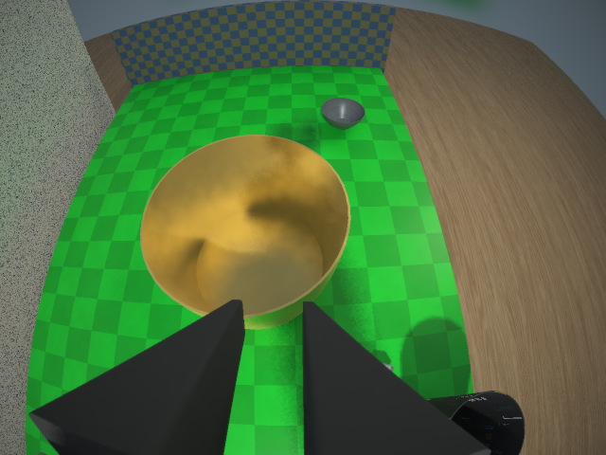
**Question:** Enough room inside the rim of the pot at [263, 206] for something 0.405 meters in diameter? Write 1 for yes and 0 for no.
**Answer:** 0

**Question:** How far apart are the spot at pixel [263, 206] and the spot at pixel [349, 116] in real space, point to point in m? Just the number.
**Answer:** 0.263

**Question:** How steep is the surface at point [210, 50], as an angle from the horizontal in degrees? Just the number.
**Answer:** 90

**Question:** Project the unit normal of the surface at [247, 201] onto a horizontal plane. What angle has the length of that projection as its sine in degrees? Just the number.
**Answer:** 80

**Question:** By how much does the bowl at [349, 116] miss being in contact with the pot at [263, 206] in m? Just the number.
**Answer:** 0.181

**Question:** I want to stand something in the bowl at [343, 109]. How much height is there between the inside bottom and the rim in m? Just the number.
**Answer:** 0.034

